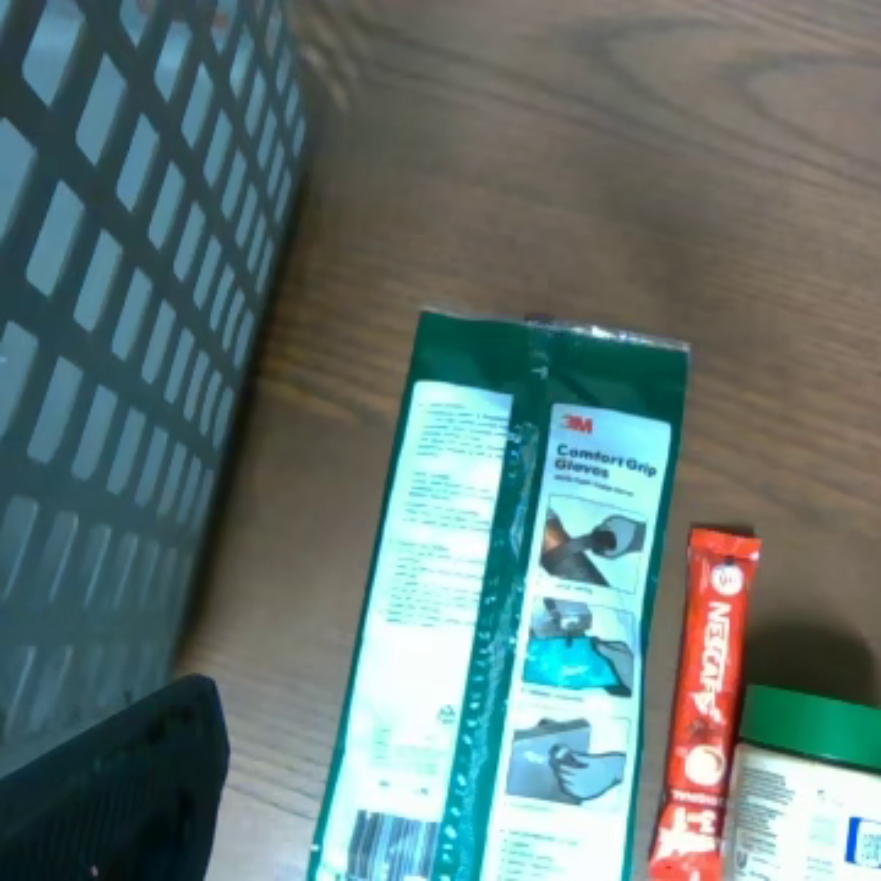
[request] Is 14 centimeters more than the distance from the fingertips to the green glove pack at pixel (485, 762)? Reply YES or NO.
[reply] NO
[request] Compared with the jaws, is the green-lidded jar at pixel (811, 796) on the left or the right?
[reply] right
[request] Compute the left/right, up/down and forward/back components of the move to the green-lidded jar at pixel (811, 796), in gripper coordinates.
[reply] right by 98 millimeters, down by 181 millimeters and forward by 140 millimeters
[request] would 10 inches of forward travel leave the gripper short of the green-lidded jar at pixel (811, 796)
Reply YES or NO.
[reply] NO
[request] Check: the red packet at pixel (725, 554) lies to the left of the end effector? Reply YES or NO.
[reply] NO
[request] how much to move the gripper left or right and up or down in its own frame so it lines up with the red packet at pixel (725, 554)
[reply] right by 82 millimeters and down by 143 millimeters
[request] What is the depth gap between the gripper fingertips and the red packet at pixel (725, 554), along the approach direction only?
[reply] 247 millimeters
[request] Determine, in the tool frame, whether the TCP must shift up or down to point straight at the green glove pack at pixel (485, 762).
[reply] down
